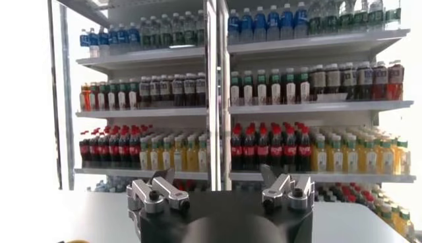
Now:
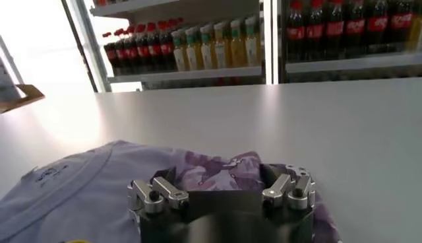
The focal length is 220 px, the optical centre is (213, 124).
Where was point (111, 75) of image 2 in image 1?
[79, 167]
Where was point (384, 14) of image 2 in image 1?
[293, 145]
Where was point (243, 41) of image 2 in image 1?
[196, 152]
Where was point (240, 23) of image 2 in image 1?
[194, 138]
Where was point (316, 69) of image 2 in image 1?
[251, 179]
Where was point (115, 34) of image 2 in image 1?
[91, 133]
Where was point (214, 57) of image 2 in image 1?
[172, 162]
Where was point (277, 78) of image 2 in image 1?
[220, 184]
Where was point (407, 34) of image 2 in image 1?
[309, 160]
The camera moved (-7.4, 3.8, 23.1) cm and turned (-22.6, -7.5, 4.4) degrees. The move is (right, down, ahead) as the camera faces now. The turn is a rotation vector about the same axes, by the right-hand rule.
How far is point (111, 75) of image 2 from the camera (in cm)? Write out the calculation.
In image 1: (79, 167)
Lens distortion: small
Corrected for the turn = (79, 167) rotated by (22.6, 7.5, -4.4) degrees = (117, 88)
Parallax in y = 88 - 75 = 13 px
Pixels from centre = 88 - 124 = -36 px
Depth = (focal length * move down - pixels from centre * move ahead) / parallax = (220 * 3.8 - (-36) * 23.1) / 13 = (836 - (-831.6)) / 13 = 1667.6 / 13 = 128.3 cm
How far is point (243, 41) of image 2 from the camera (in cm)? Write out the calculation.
In image 1: (196, 152)
Lens distortion: small
Corrected for the turn = (196, 152) rotated by (22.6, 7.5, -4.4) degrees = (224, 64)
Parallax in y = 64 - 41 = 23 px
Pixels from centre = 64 - 124 = -60 px
Depth = (focal length * move down - pixels from centre * move ahead) / parallax = (220 * 3.8 - (-60) * 23.1) / 23 = (836 - (-1386)) / 23 = 2222 / 23 = 96.6 cm
